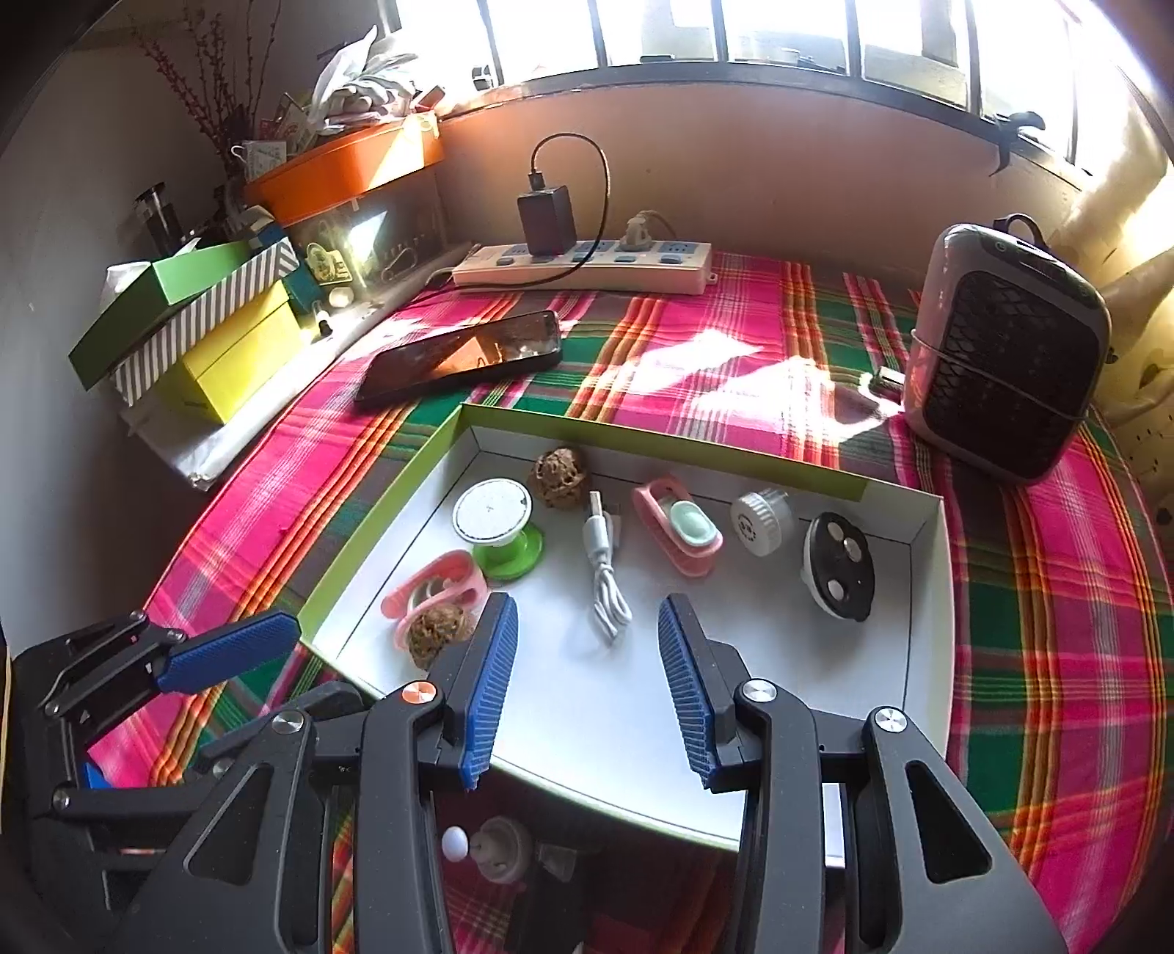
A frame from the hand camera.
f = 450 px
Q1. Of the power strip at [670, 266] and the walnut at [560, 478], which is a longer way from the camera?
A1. the power strip

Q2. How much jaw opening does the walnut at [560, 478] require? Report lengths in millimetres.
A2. about 26 millimetres

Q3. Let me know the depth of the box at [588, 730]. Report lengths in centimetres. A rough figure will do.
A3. about 15 centimetres

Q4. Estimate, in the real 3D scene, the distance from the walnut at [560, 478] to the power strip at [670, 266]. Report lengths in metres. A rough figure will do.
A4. about 0.25 metres

